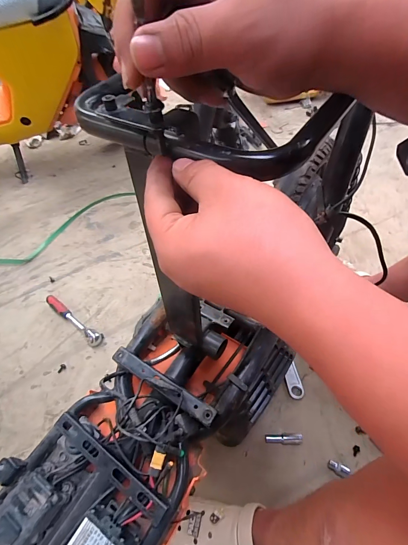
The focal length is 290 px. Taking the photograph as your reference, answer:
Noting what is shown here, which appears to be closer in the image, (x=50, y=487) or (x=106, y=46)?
(x=50, y=487)

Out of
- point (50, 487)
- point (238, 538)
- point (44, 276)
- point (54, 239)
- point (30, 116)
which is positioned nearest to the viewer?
point (50, 487)

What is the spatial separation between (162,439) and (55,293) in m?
0.711

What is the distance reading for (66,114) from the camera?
1360 millimetres

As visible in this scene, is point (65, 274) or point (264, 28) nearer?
point (264, 28)

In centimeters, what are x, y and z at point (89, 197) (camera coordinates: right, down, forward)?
(-48.8, -31.6, 125.5)

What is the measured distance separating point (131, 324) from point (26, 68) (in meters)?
1.032

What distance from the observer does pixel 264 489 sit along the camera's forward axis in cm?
54.2

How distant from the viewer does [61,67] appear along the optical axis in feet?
3.768

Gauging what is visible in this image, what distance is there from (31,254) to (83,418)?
78.9cm

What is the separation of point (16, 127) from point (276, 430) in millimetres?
1479

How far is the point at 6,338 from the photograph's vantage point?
32.23 inches

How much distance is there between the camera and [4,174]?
4.589 feet

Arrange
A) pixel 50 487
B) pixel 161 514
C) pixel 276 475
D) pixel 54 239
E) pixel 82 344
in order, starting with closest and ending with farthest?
pixel 161 514
pixel 50 487
pixel 276 475
pixel 82 344
pixel 54 239

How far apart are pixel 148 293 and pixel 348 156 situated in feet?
2.246

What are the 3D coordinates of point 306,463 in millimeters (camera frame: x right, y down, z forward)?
(214, 398, 571)

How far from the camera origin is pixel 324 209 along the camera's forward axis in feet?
1.153

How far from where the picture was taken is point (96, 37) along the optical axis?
110.5 cm

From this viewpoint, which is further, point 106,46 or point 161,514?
point 106,46

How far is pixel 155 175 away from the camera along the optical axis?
193 millimetres

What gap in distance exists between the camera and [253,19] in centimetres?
15.0

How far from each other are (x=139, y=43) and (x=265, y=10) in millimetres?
65

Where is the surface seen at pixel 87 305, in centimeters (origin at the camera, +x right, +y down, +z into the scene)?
(-35.9, 10.5, 88.4)
